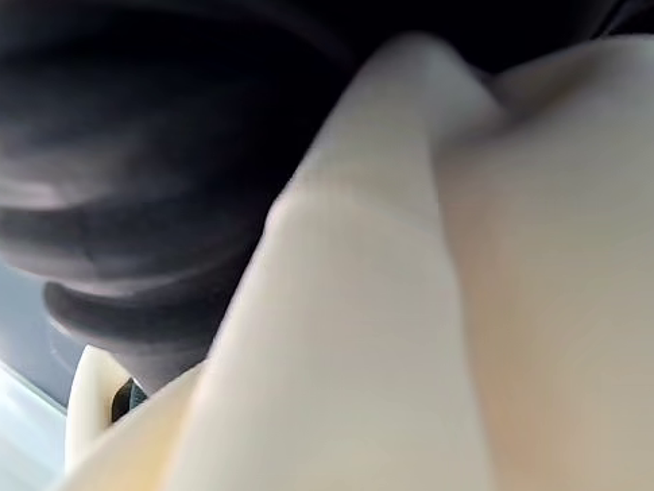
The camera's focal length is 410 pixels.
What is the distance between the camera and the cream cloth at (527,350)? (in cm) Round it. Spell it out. five centimetres
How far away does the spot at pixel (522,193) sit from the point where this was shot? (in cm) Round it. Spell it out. six centimetres
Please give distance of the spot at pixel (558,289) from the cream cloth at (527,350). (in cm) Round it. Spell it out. one centimetre
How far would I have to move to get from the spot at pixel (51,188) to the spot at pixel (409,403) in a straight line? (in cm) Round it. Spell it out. seven centimetres
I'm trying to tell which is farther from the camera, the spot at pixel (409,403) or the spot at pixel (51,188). the spot at pixel (51,188)
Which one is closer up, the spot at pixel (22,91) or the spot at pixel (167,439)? the spot at pixel (167,439)
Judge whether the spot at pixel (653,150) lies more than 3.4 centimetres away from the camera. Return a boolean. true
